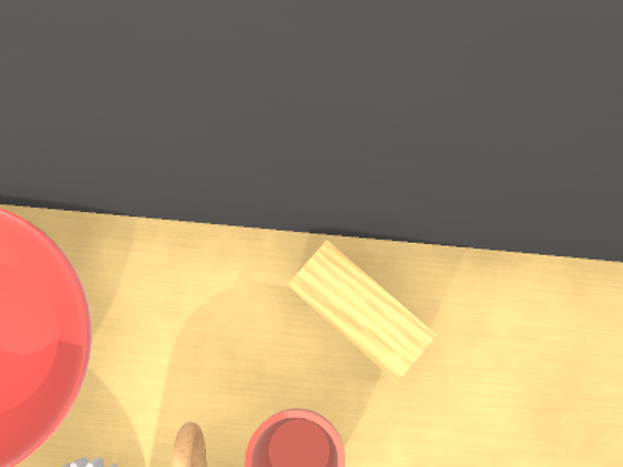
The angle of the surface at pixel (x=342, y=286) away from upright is 90°.
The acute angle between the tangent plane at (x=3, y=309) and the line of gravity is 90°.
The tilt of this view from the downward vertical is 7°.
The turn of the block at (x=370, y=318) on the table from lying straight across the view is 41°.
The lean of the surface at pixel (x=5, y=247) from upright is 52°.
